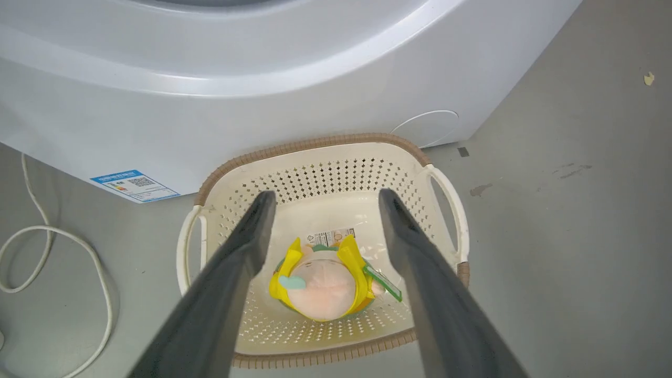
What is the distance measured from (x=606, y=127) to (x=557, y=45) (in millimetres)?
230

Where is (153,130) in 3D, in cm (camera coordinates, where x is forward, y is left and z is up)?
(28.5, 20.2, 6.0)

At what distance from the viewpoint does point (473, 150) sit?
48.7 centimetres

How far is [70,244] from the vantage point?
0.463m

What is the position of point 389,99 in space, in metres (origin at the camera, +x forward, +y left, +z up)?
(0.312, -0.069, 0.103)

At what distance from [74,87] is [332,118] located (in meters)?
0.252

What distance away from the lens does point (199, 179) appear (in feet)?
1.331

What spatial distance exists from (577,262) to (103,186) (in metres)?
0.752

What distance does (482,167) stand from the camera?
1.555 feet

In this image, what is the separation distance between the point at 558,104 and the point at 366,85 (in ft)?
1.643

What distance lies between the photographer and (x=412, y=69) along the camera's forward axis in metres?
0.272

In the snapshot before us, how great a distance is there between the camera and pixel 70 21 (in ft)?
0.601

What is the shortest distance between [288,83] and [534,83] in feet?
1.871

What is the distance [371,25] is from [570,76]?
1.926 feet

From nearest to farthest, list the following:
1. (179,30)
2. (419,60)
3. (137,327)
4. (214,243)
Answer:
(179,30)
(419,60)
(214,243)
(137,327)

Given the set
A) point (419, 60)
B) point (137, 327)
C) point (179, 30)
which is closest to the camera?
point (179, 30)

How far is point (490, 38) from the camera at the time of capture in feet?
0.820

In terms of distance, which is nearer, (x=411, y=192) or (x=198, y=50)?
(x=198, y=50)

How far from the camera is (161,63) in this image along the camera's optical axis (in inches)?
9.14

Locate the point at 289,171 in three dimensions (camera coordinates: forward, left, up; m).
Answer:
(0.375, 0.064, 0.018)

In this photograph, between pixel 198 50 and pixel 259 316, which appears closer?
pixel 198 50

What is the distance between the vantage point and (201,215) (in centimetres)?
31.5

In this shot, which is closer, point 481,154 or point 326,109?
point 326,109
